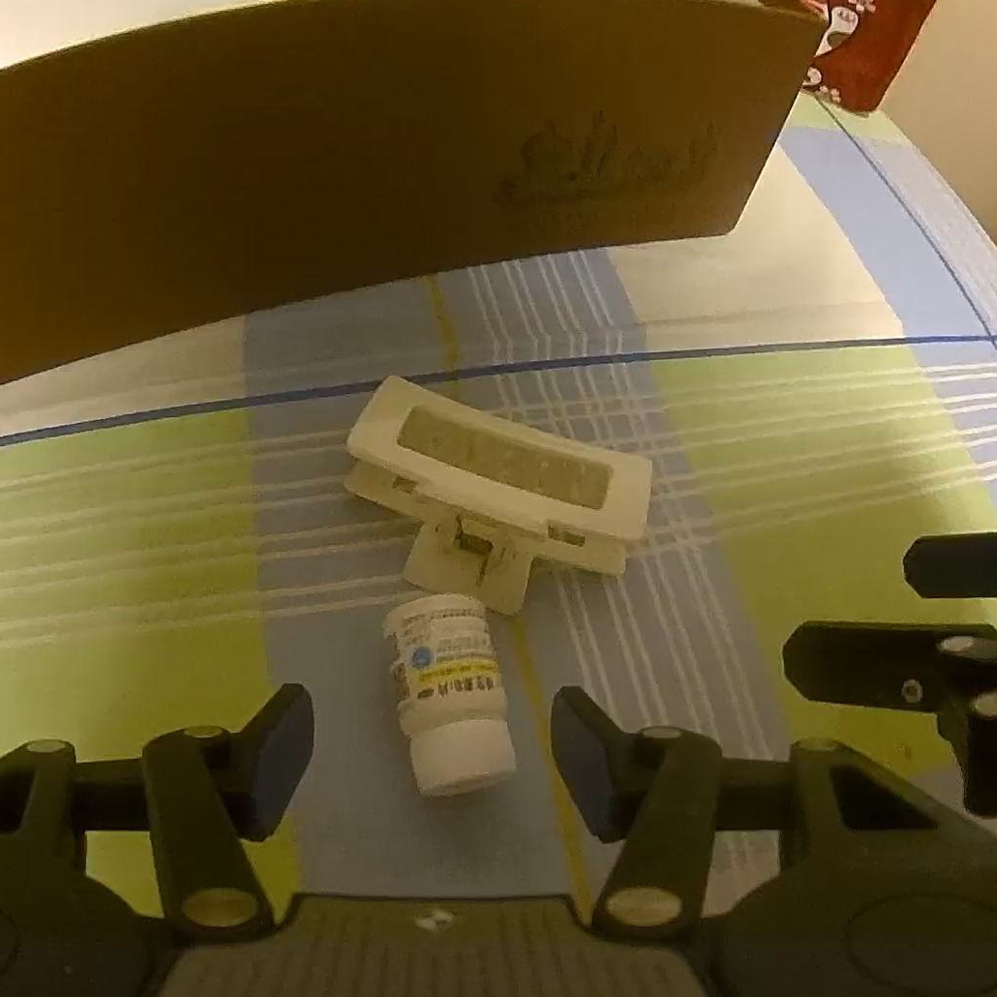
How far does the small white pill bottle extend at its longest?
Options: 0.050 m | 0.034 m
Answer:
0.050 m
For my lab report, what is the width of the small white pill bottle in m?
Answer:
0.026 m
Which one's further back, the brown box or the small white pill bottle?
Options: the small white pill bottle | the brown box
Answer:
the brown box
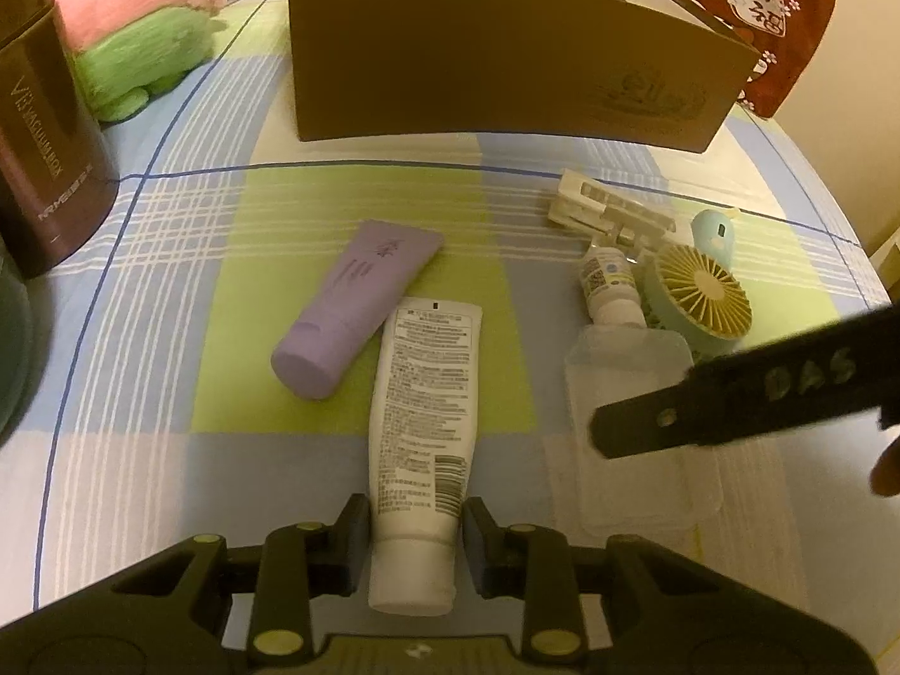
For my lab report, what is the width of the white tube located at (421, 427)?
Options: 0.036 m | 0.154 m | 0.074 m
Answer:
0.036 m
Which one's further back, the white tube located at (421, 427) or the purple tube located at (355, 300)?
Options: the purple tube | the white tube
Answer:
the purple tube
